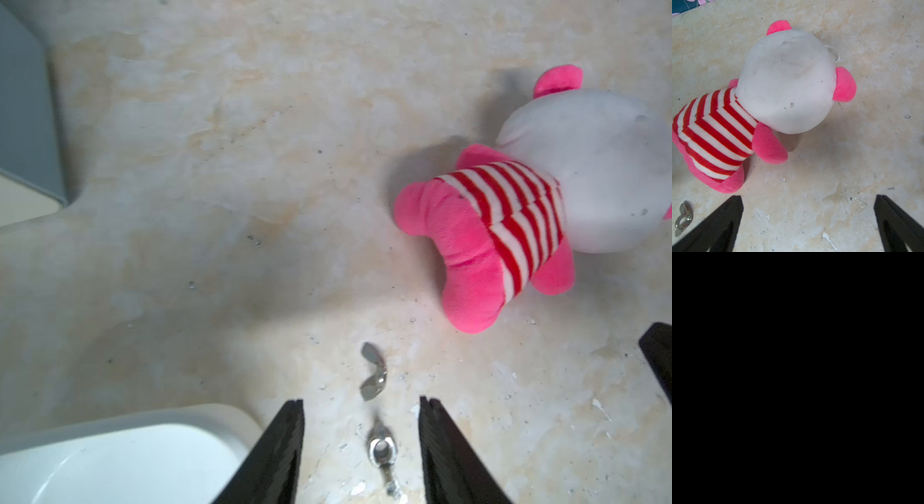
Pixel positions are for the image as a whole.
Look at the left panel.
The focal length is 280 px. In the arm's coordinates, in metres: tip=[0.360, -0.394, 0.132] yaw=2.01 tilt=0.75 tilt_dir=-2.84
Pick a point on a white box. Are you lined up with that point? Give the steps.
White box: pixel (106, 458)
Going straight down, the gripper lands at: (349, 372)
Gap right in the image ≈ -0.150 m
Gap up in the image ≈ -0.046 m
Image right, in the arm's axes = (cos(yaw), sin(yaw)) = (cos(2.01), sin(2.01)) = (-0.425, 0.905)
Image up, in the arm's axes = (-sin(yaw), cos(yaw)) = (-0.905, -0.425)
Move = gap right × image right + gap up × image up = -0.150 × (-0.425, 0.905) + (-0.046) × (-0.905, -0.425) = (0.105, -0.116) m
New position = tip + move = (0.360, -0.394) + (0.105, -0.116) = (0.465, -0.510) m
Length of the move = √(0.105² + (-0.116)²) = 0.156 m
Lined up (within 0.02 m)? 0.156 ≥ 0.02, so no
